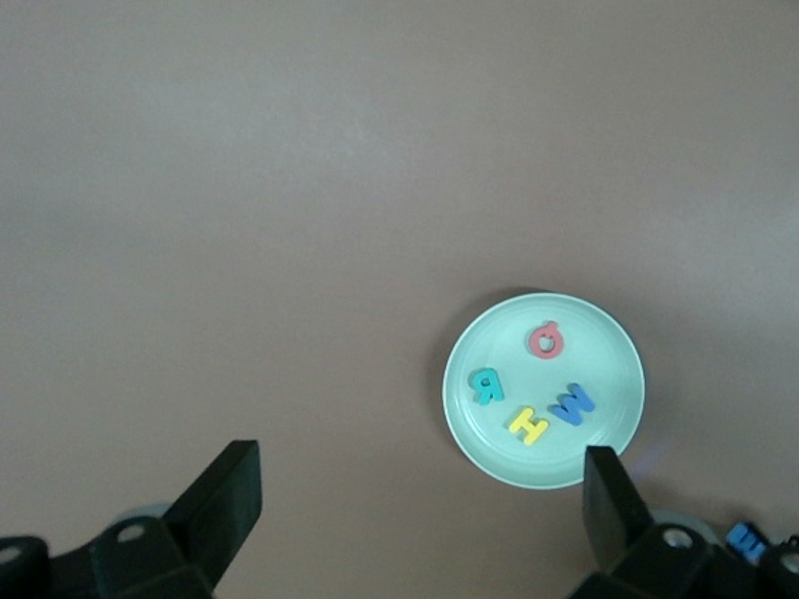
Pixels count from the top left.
am i left of the mint green plate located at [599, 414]
Return a boolean. True
How much farther forward along the gripper's pointing direction is the mint green plate than the fingertips? Reply in plain English. 38.8cm from the fingertips.
